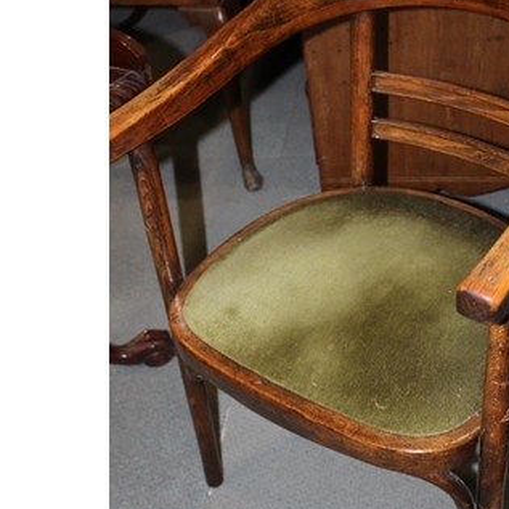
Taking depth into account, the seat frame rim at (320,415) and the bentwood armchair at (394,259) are 0.27 m apart.
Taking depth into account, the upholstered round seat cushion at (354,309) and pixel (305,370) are 0.11 m apart.
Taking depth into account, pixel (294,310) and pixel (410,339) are 0.16 m apart.
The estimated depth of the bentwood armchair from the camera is 1.77 m.
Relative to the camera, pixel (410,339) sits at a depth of 1.67 m.
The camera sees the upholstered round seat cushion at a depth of 1.71 m.
